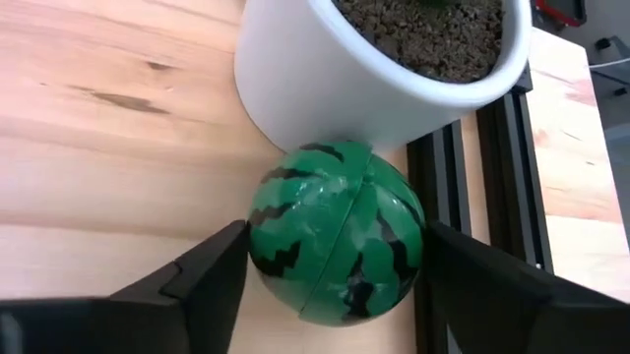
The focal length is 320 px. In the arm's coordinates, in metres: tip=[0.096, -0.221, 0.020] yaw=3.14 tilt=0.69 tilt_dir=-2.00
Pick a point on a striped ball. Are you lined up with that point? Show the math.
Striped ball: pixel (335, 234)
Where the gripper would land if lowered straight down: (343, 234)
Error right in the picture ~ -0.011 m
Error up in the picture ~ -0.002 m
Picture right, in the arm's axes = (cos(yaw), sin(yaw)) = (cos(3.14), sin(3.14)) = (-1.000, 0.002)
Picture up, in the arm's axes = (-sin(yaw), cos(yaw)) = (-0.002, -1.000)
Move = error right * picture right + error up * picture up = -0.011 * (-1.000, 0.002) + (-0.002) * (-0.002, -1.000) = (0.011, 0.002) m
Goal = tip + move = (0.096, -0.221) + (0.011, 0.002) = (0.107, -0.219) m
Length of the move = sqrt(0.011**2 + 0.002**2) = 0.011 m
Lined up (within 0.02 m)? 0.011 < 0.02, so yes
